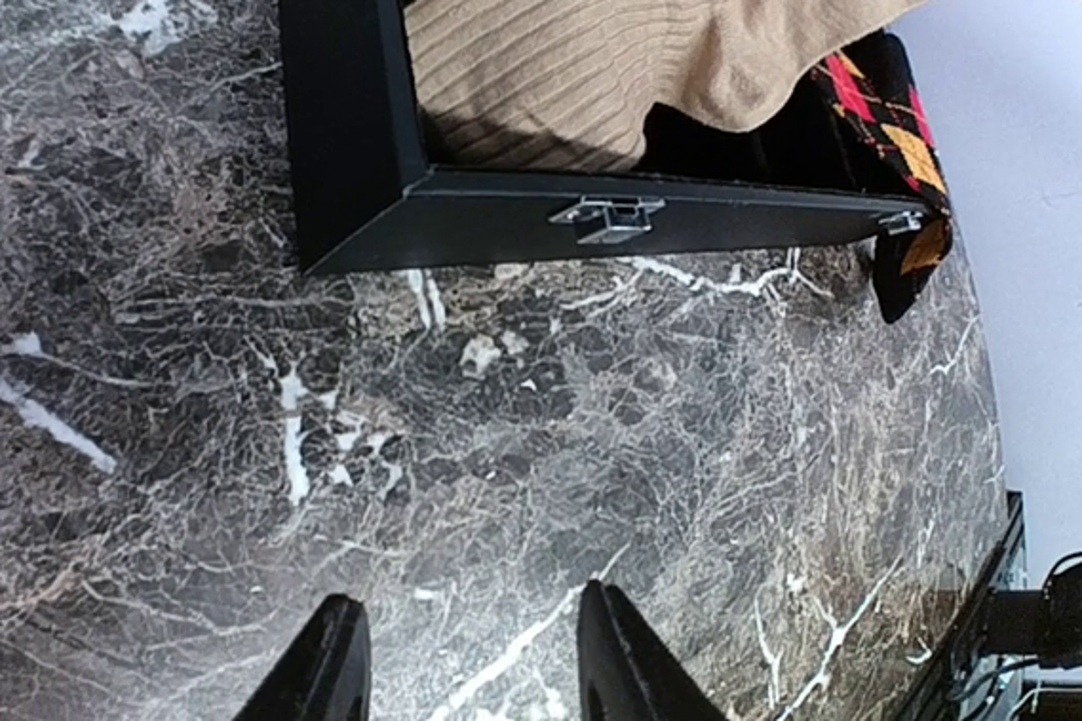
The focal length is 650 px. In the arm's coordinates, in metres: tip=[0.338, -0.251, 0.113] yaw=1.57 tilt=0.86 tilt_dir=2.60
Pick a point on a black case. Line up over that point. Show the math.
Black case: at (385, 185)
Spot straight below the gripper: (290, 541)
Offset right in the image ≈ -0.001 m
Offset up in the image ≈ 0.082 m
Image right, in the arm's axes = (cos(yaw), sin(yaw)) = (cos(1.57), sin(1.57)) = (0.001, 1.000)
Image up, in the arm's axes = (-sin(yaw), cos(yaw)) = (-1.000, 0.001)
Move = offset right × image right + offset up × image up = -0.001 × (0.001, 1.000) + 0.082 × (-1.000, 0.001) = (-0.082, -0.001) m
Target = tip + move = (0.338, -0.251) + (-0.082, -0.001) = (0.256, -0.252) m
Distance to move = √((-0.082)² + (-0.001)²) = 0.082 m
Already lined up (within 0.02 m)? 0.082 ≥ 0.02, so no
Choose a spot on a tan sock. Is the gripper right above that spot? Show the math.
Tan sock: at (700, 8)
Spot straight below the gripper: (290, 541)
Offset right in the image ≈ 0.100 m
Offset up in the image ≈ 0.162 m
Image right, in the arm's axes = (cos(yaw), sin(yaw)) = (cos(1.57), sin(1.57)) = (0.001, 1.000)
Image up, in the arm's axes = (-sin(yaw), cos(yaw)) = (-1.000, 0.001)
Move = offset right × image right + offset up × image up = 0.100 × (0.001, 1.000) + 0.162 × (-1.000, 0.001) = (-0.162, 0.100) m
Target = tip + move = (0.338, -0.251) + (-0.162, 0.100) = (0.176, -0.151) m
Distance to move = √((-0.162)² + 0.100²) = 0.190 m
Lined up (within 0.02 m)? 0.190 ≥ 0.02, so no
